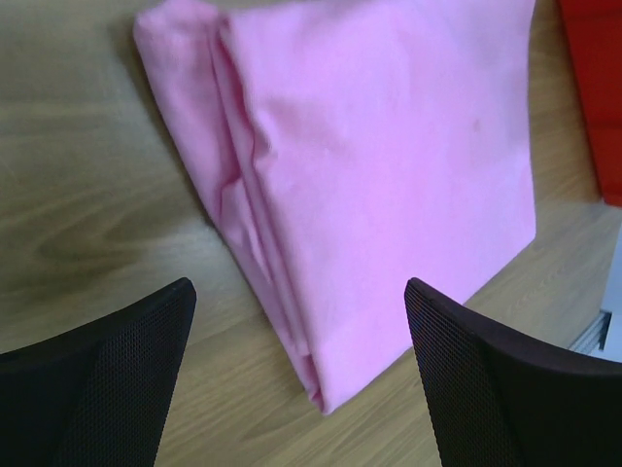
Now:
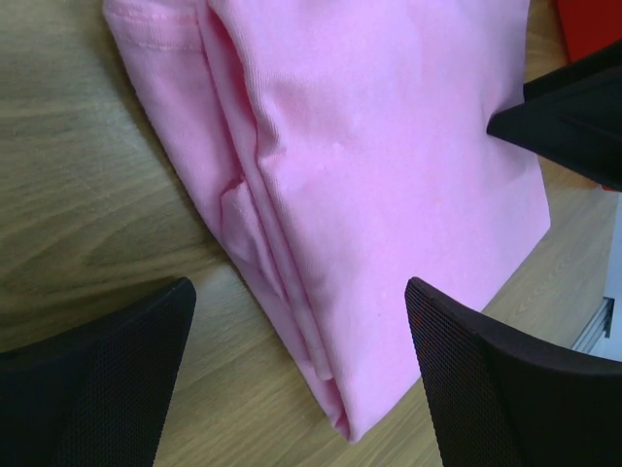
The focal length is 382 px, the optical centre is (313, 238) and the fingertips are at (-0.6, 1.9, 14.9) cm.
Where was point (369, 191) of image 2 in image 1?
[353, 194]
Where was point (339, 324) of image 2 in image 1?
[318, 308]
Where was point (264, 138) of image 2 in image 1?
[259, 144]
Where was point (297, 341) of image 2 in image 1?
[281, 321]
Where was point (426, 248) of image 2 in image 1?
[407, 247]
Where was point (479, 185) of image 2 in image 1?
[465, 193]
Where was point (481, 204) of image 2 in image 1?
[466, 211]
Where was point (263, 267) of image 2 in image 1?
[254, 253]
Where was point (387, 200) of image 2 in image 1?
[370, 203]
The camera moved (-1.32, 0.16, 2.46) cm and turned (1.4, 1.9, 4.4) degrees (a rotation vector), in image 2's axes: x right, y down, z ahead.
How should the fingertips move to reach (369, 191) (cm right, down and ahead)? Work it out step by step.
In image 1: (353, 194)
Lens distortion: small
With the camera's turn undone = (353, 194) rotated by (-1.4, -1.9, -4.4) degrees = (337, 201)
Shift in x = 337 − 369 = -32 px
Pixels from centre = 337 − 313 = 24 px
Depth = (focal length × move right − pixels from centre × move ahead) / shift = (382 × (-1.32) − 24 × 2.46) / (-32) = (-504.24 − 59.04) / (-32) = -563.28 / (-32) = 17.6 cm
Right of the camera = (x − centre x) × depth / focal length = (369 − 313) × 17.6 / 382 = 2.6 cm
Down from the camera = (y − centre y) × depth / focal length = (191 − 238) × 17.6 / 382 = -2.2 cm
Offset = (right, down, depth) − fingertips = (2.6, -2.2, 17.6) − (-0.6, 1.9, 14.9) = (3.2, -4.1, 2.7) cm
Between the fingers? no
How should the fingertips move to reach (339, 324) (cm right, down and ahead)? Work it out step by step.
In image 1: (318, 308)
Lens distortion: small
With the camera's turn undone = (318, 308) rotated by (-1.4, -1.9, -4.4) degrees = (311, 318)
Shift in x = 311 − 339 = -28 px
Pixels from centre = 311 − 313 = -2 px
Depth = (focal length × move right − pixels from centre × move ahead) / shift = (382 × (-1.32) − (-2) × 2.46) / (-28) = (-504.24 − (-4.92)) / (-28) = -499.32 / (-28) = 17.8 cm
Right of the camera = (x − centre x) × depth / focal length = (339 − 313) × 17.8 / 382 = 1.2 cm
Down from the camera = (y − centre y) × depth / focal length = (324 − 238) × 17.8 / 382 = 4.0 cm
Offset = (right, down, depth) − fingertips = (1.2, 4.0, 17.8) − (-0.6, 1.9, 14.9) = (1.8, 2.1, 2.9) cm
Between the fingers? no
